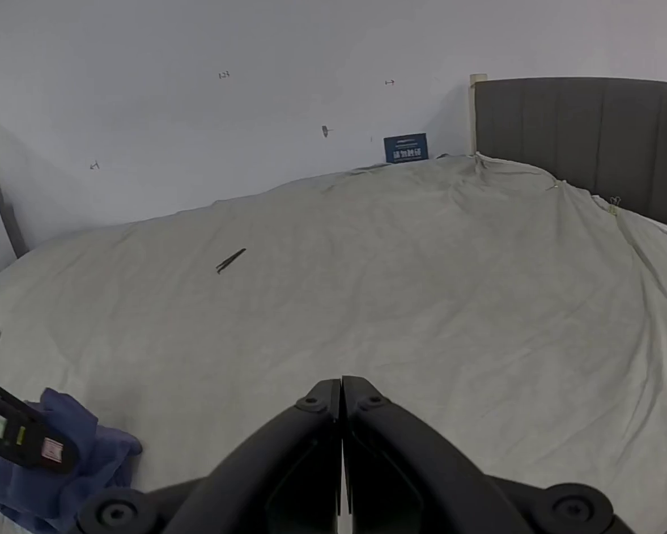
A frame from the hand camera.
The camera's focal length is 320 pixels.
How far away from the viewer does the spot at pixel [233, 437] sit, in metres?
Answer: approximately 0.292 metres
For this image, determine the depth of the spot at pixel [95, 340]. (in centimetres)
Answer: approximately 44.6 centimetres
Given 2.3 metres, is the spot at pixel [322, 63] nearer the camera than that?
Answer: yes
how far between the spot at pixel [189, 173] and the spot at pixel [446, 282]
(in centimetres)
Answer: approximately 107.0 centimetres
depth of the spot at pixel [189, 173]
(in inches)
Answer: approximately 45.0 inches
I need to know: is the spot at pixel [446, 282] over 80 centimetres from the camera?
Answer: no
